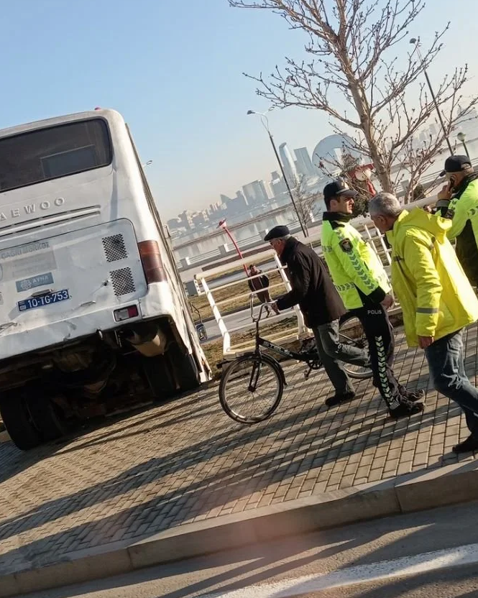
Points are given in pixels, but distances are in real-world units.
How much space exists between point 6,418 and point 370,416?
17.4ft

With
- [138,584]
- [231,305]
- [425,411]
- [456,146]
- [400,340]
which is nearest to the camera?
[138,584]

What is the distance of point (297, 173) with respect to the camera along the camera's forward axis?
65.5 meters

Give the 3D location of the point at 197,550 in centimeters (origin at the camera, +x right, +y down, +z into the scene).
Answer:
(-27, 164, 613)

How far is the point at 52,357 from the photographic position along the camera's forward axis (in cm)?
963

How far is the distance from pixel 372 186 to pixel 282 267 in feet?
15.1

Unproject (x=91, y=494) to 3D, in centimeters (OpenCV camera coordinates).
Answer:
(-129, 171, 817)

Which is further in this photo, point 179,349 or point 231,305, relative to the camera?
point 231,305

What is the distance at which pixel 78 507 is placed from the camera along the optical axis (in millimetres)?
7862

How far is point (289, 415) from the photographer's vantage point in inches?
339

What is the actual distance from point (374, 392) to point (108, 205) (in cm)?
345

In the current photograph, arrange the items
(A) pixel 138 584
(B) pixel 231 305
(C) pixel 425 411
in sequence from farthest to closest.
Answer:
1. (B) pixel 231 305
2. (C) pixel 425 411
3. (A) pixel 138 584

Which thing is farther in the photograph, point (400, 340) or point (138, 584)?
point (400, 340)

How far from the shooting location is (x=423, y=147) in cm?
1454

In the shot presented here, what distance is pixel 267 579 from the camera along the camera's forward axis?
209 inches

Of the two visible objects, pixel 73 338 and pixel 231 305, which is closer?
pixel 73 338

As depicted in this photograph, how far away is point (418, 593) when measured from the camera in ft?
14.7

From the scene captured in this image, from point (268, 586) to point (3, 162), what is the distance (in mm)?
6413

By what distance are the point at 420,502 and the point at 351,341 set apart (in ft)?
10.8

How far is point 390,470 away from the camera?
599cm

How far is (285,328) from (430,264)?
320 inches

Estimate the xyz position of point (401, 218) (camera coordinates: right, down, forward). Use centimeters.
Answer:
(107, -53, 616)

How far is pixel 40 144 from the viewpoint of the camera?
33.3 feet
